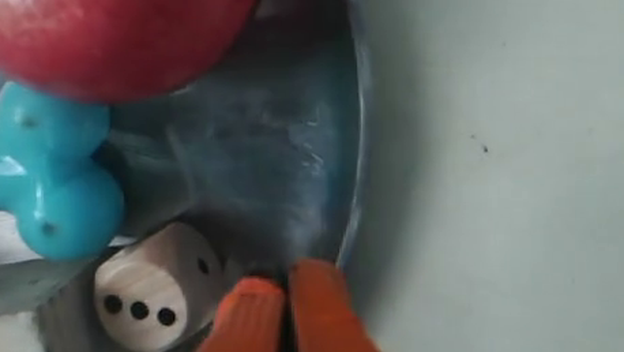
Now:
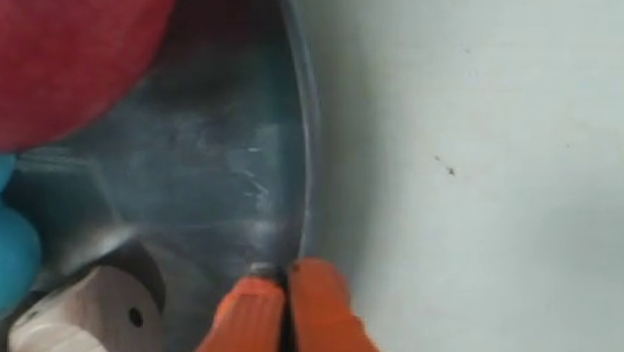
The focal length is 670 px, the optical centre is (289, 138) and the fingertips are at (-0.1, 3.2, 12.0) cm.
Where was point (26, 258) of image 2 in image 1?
[113, 212]
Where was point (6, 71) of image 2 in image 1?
[139, 24]
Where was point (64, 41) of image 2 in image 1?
[184, 5]
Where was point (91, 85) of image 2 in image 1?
[198, 44]
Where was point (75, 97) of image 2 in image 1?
[185, 53]
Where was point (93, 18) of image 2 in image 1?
out of view
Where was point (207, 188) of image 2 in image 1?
[270, 157]
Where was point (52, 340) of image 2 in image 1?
[135, 277]
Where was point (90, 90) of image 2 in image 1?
[197, 48]
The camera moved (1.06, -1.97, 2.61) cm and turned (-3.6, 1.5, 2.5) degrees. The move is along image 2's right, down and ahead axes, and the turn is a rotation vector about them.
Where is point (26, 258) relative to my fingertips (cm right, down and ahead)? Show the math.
In image 1: (113, 212)
Lens distortion: small
Corrected for the turn = (113, 212) rotated by (3.6, -1.5, -2.5) degrees = (98, 178)
Shift in y = 178 − 258 = -80 px
Pixels from centre = 178 − 138 = 40 px
Depth = (focal length × move down − pixels from centre × move ahead) / shift = (670 × (-1.97) − 40 × 2.61) / (-80) = (-1319.9 − 104.4) / (-80) = -1424.3 / (-80) = 17.8 cm
Right of the camera = (x − centre x) × depth / focal length = (26 − 289) × 17.8 / 670 = -7.0 cm
Down from the camera = (y − centre y) × depth / focal length = (258 − 138) × 17.8 / 670 = 3.2 cm
Offset = (right, down, depth) − fingertips = (-7.0, 3.2, 17.8) − (-0.1, 3.2, 12.0) = (-6.9, 0.0, 5.8) cm
Would the fingertips close on that exact spot? no
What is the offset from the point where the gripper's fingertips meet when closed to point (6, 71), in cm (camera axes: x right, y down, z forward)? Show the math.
In image 1: (139, 24)
Lens distortion: small
Corrected for the turn = (139, 24) rotated by (3.6, -1.5, -2.5) degrees = (113, -13)
Shift in x = 113 − 6 = 107 px
Pixels from centre = 113 − 289 = -176 px
Depth = (focal length × move right − pixels from centre × move ahead) / shift = (670 × 1.06 − (-176) × 2.61) / 107 = (710.2 − (-459.36)) / 107 = 1169.56 / 107 = 10.9 cm
Right of the camera = (x − centre x) × depth / focal length = (6 − 289) × 10.9 / 670 = -4.6 cm
Down from the camera = (y − centre y) × depth / focal length = (71 − 138) × 10.9 / 670 = -1.1 cm
Offset = (right, down, depth) − fingertips = (-4.6, -1.1, 10.9) − (-0.1, 3.2, 12.0) = (-4.5, -4.3, -1.1) cm
Would the fingertips close on that exact spot? no
